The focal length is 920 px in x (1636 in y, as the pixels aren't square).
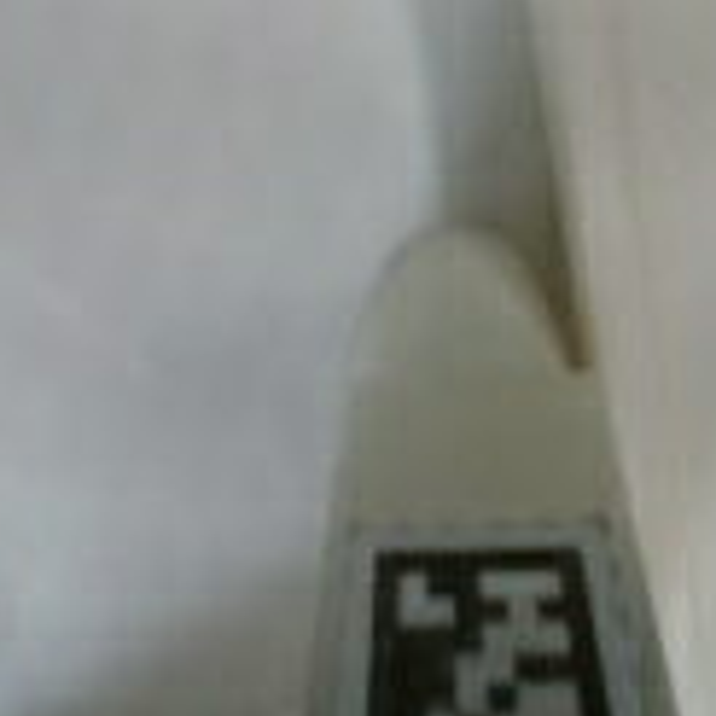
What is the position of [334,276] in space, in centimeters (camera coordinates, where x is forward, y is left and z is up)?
(13.2, 0.3, 0.7)

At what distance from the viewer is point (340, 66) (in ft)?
0.411

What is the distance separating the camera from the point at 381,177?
0.128m

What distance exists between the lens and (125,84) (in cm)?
12.6

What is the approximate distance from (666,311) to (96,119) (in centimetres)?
7.6

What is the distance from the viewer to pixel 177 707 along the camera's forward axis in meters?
0.147

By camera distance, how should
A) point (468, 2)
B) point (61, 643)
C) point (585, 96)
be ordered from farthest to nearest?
point (61, 643) → point (468, 2) → point (585, 96)

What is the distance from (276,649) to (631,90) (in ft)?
0.245

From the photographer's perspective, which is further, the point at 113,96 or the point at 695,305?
the point at 113,96

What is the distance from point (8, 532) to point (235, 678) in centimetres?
3.6

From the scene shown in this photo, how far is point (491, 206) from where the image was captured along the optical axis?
0.423 feet

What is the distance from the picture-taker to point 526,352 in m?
0.114

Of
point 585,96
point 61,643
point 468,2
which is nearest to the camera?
point 585,96

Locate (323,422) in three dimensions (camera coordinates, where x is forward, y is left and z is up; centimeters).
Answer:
(13.6, 0.5, -0.5)

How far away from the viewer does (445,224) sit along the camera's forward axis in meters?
0.130

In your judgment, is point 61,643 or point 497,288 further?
point 61,643

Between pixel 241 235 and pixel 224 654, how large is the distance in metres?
0.039

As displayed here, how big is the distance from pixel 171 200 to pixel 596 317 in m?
0.059

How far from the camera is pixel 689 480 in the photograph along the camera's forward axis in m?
0.111

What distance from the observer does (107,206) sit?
0.425ft

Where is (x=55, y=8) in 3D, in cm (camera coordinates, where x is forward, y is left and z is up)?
(12.4, 4.0, 2.6)

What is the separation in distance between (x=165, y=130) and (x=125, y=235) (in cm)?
1.1
